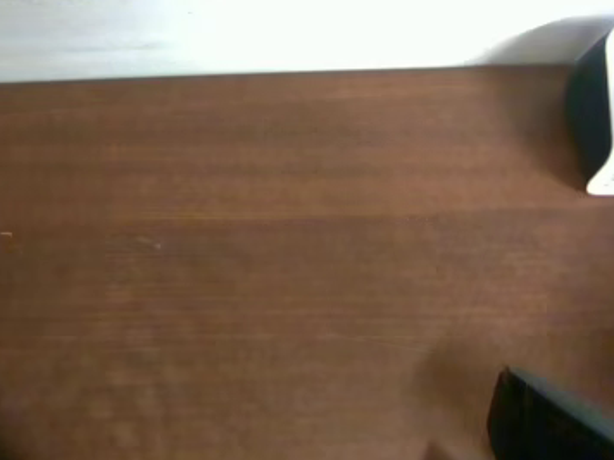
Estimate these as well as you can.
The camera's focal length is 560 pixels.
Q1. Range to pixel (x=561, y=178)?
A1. ~531 mm

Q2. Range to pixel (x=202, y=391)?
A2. ~418 mm

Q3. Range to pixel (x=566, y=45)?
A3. ~555 mm

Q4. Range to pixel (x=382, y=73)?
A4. ~552 mm

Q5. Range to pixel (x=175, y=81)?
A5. ~518 mm

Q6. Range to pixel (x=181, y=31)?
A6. ~466 mm

